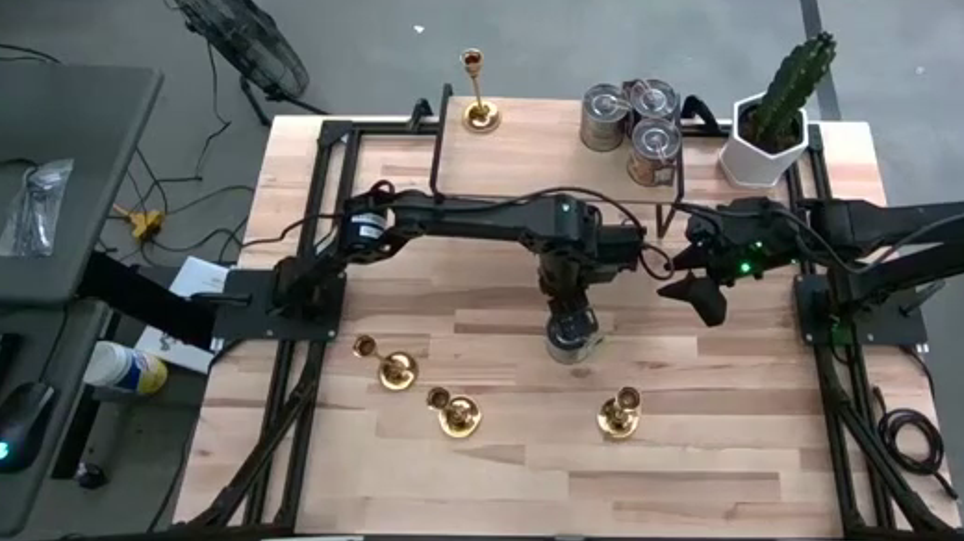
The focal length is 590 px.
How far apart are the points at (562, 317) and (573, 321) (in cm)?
1.7
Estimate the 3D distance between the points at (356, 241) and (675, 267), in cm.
45.6
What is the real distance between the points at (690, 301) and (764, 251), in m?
0.111
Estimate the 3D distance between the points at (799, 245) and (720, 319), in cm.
13.8
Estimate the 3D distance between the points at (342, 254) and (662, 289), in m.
0.435
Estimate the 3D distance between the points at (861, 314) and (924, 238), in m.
0.247
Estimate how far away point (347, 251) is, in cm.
72.0
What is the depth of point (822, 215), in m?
0.719
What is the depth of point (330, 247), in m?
0.793
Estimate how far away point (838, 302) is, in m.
0.902
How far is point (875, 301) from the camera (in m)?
0.890
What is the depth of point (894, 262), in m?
0.859
